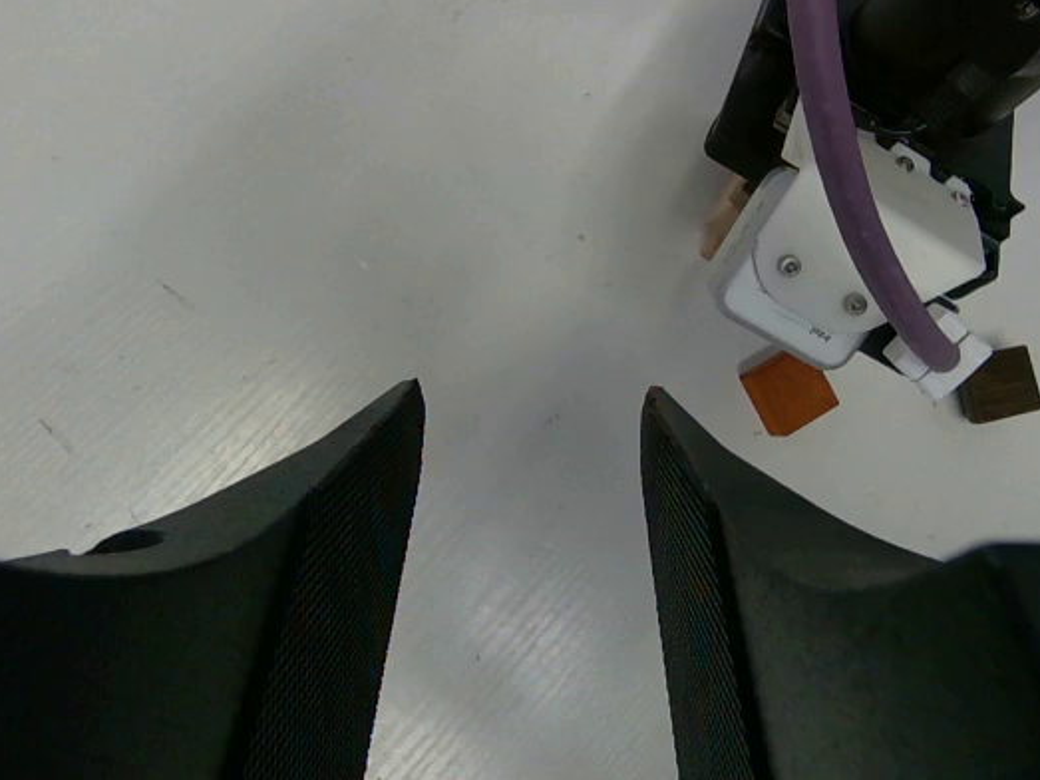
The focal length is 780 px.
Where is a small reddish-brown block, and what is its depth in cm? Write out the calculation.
Position in the image: (788, 390)
Edge pixels: (772, 359), (807, 422)
Size in pixels = sqrt((807 - 772)^2 + (422 - 359)^2) = 72 px
Real size ≈ 3.0 cm
Distance = focal length * real size / size in pixels = 780 * 3.0 / 72 = 32.5 cm
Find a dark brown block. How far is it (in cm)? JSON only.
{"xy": [1001, 392], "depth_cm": 34.1}
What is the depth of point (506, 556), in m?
0.304
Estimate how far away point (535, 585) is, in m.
0.305
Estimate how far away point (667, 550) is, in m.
0.108
